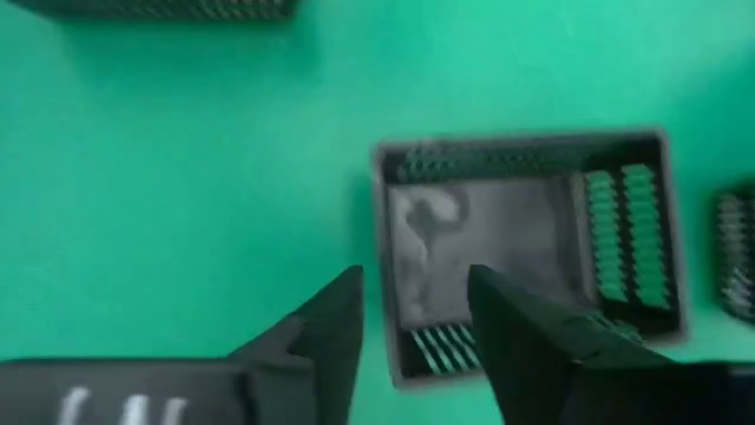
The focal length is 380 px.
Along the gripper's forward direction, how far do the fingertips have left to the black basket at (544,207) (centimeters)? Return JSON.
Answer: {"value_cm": 13.0}
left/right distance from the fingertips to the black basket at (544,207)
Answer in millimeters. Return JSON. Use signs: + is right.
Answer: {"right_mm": 94}
